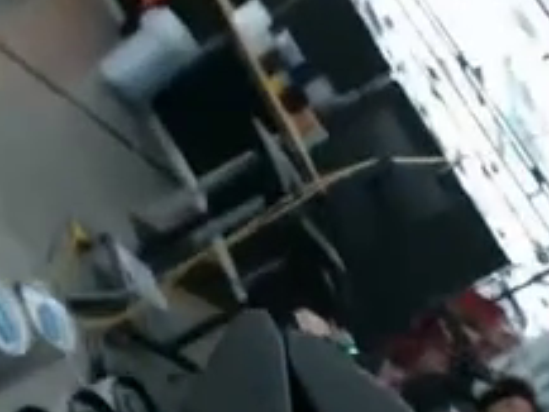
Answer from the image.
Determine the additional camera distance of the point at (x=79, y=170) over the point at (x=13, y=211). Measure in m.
0.89

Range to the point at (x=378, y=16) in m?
4.80

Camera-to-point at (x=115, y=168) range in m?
4.43

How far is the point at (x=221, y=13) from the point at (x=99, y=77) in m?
0.85

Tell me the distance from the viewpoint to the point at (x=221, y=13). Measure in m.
4.99

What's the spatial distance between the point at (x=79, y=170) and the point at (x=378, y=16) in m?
1.99

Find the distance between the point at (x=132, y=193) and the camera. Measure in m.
4.42

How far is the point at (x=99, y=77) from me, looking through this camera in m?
5.06

